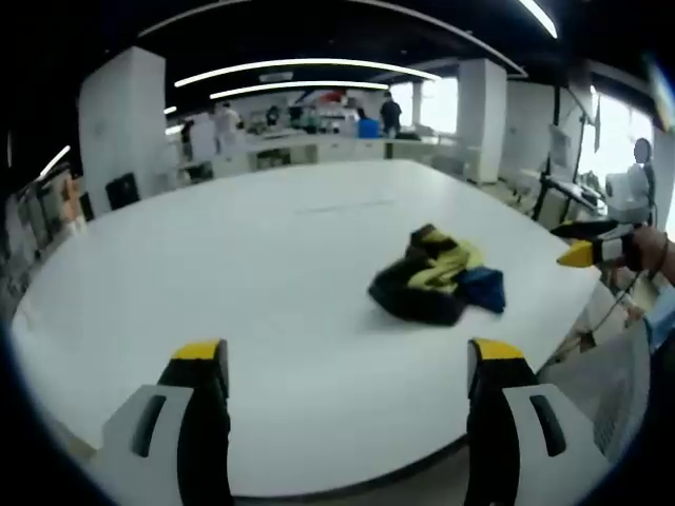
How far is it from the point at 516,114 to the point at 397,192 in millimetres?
4833

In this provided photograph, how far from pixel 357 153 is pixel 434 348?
2408 mm

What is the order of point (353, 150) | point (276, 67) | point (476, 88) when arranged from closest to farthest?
1. point (353, 150)
2. point (476, 88)
3. point (276, 67)

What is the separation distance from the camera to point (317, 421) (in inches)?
6.82

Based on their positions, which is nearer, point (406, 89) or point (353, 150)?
point (353, 150)

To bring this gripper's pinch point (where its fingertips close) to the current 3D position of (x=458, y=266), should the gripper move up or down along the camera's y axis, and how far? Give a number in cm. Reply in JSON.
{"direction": "up", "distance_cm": 2.7}

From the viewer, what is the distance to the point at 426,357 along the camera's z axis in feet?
0.767

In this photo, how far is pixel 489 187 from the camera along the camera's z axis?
3.388 metres

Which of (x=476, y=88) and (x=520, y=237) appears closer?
(x=520, y=237)

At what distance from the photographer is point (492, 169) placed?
3.596 metres

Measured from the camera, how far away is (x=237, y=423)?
159 millimetres

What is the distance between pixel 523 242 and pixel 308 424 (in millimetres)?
607

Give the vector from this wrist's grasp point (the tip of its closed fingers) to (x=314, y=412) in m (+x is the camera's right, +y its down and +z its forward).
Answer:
(-0.029, 0.113, 0.057)

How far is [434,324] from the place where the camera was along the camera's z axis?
0.904 feet

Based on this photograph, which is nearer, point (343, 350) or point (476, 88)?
point (343, 350)

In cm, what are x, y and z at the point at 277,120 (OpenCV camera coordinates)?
(-165.4, -314.9, 464.8)

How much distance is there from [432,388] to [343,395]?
9.8cm

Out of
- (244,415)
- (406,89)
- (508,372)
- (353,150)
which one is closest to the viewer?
(508,372)

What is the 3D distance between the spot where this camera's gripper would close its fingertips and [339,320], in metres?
0.170

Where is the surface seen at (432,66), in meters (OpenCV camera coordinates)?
(2.167, -4.562, 3.889)

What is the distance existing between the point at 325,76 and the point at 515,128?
4818 mm

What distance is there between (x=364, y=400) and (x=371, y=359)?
0.171 feet

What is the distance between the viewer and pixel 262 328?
0.273 m

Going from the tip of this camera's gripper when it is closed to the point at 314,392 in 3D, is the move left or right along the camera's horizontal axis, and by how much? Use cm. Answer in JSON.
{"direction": "left", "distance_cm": 3.0}

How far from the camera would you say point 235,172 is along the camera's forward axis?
1.963m

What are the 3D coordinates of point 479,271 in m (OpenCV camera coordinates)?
(0.214, 0.034, 0.314)

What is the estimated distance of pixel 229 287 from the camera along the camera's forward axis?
0.338 m
